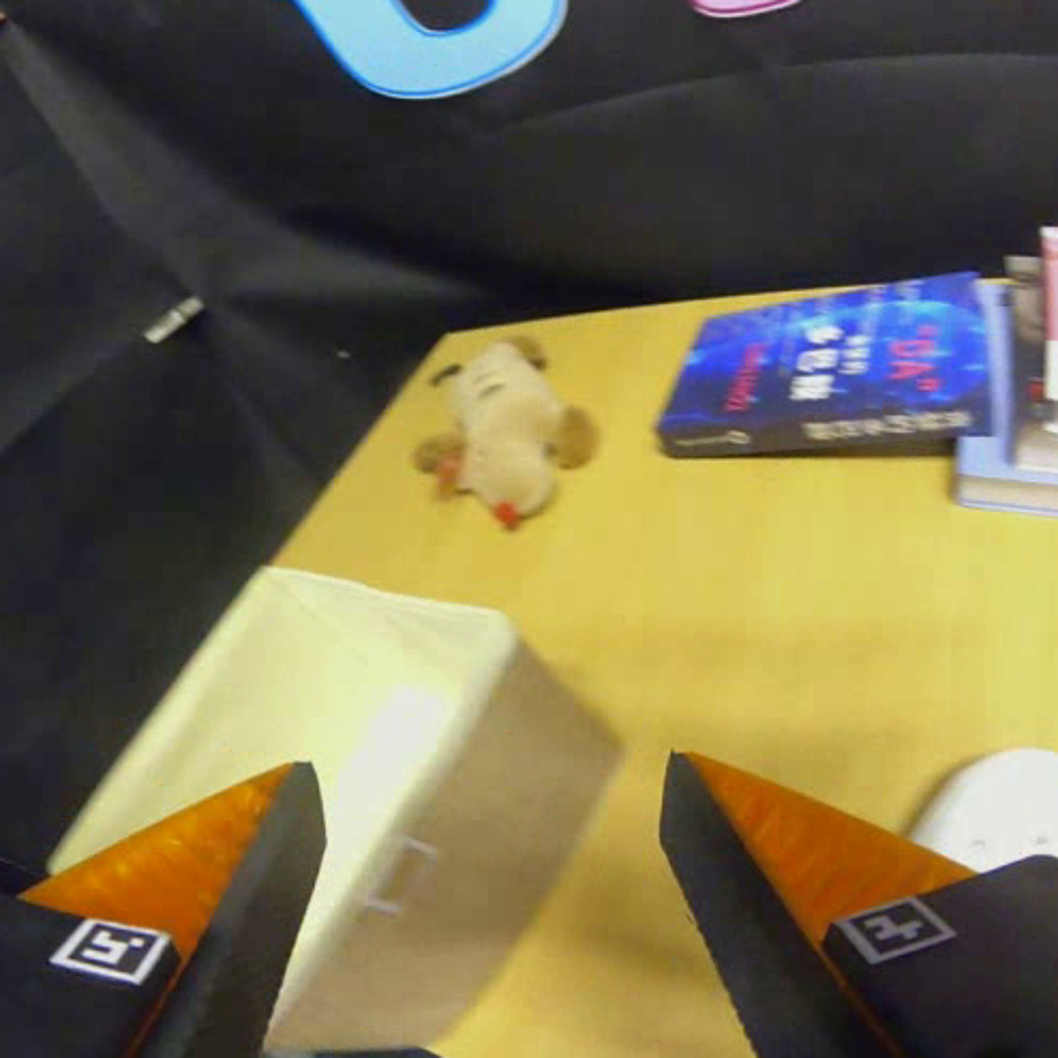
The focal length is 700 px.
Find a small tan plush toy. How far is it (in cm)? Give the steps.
Location: (523, 435)
Endpoints: (436, 478), (555, 394)
Span in the image = √((555 − 436)² + (478 − 394)²) = 146 px
Actual span ≈ 14.0 cm
Distance from the camera = focal length × actual span ÷ span in the image = 700 × 14.0 ÷ 146 = 67.1 cm
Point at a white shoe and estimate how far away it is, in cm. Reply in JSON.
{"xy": [999, 817], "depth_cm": 23.2}
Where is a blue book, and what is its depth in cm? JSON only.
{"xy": [838, 371], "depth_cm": 47.9}
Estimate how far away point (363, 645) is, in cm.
45.7
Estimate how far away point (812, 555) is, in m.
0.437
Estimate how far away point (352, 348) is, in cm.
108.1
